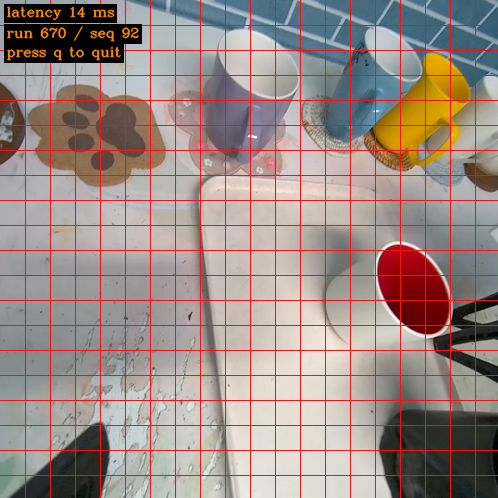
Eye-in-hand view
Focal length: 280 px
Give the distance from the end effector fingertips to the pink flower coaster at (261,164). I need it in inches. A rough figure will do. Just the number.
12
